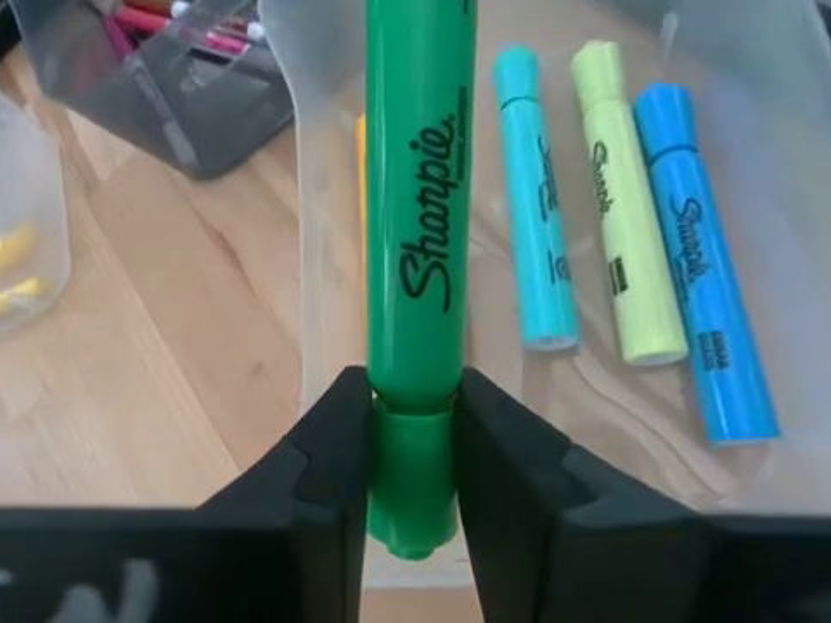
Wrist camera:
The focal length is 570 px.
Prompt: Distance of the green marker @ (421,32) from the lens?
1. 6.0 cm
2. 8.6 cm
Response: 2

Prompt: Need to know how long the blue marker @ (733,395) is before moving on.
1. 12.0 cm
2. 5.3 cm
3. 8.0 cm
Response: 1

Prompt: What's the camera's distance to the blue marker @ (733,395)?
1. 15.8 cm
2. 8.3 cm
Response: 1

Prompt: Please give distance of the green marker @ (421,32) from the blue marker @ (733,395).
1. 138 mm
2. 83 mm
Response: 1

